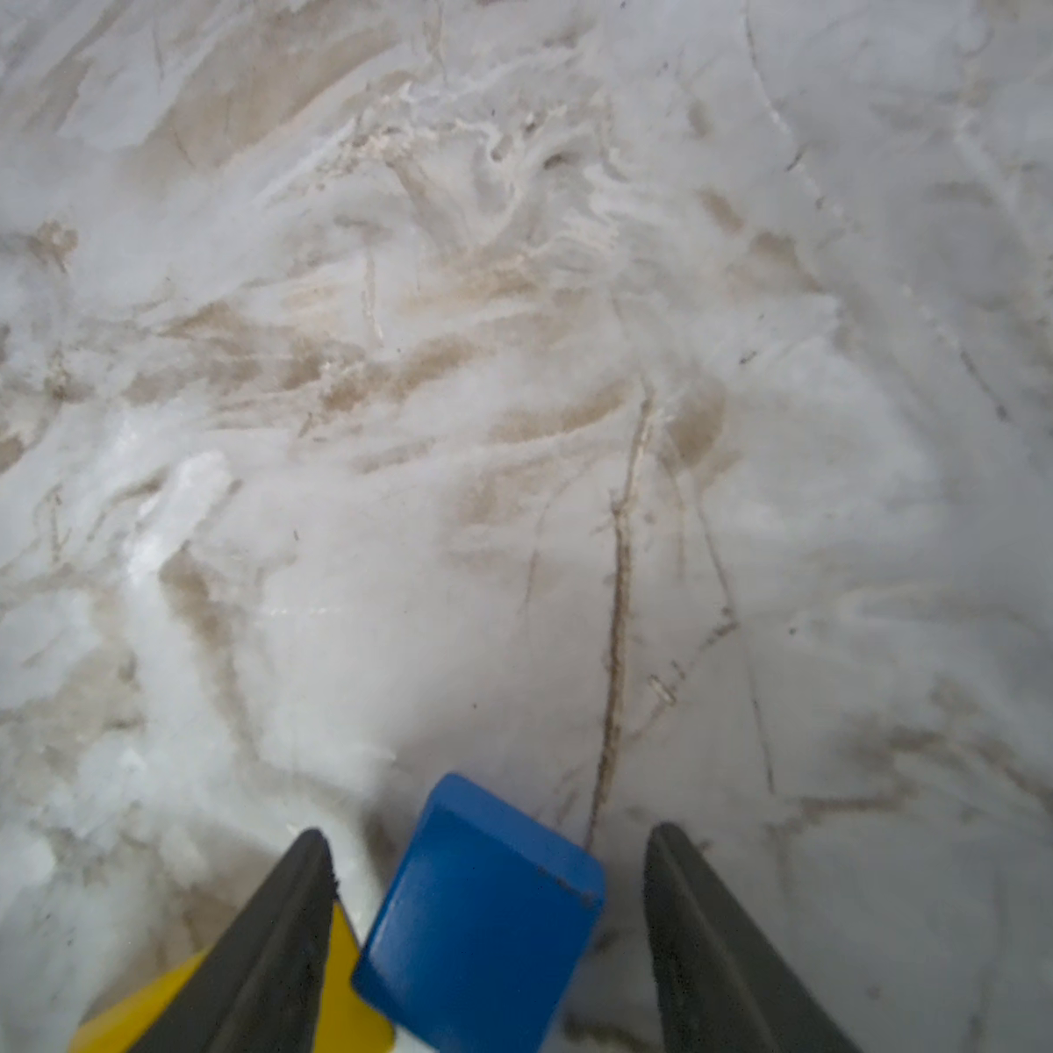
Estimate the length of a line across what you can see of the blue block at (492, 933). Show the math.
Real size: about 2.9 cm
Edge pixels: (390, 886), (572, 970)
Size in pixels = sqrt((572 - 390)^2 + (970 - 886)^2) = 200 px
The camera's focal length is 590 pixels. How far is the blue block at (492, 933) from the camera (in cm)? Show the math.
Distance = focal length * real size / size in pixels = 590 * 2.9 / 200 = 8.6 cm
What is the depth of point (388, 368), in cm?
12.0
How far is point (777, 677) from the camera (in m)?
0.099
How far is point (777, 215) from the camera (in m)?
0.110
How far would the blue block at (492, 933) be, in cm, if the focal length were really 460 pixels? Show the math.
Distance = focal length * real size / size in pixels = 460 * 2.9 / 200 = 6.7 cm
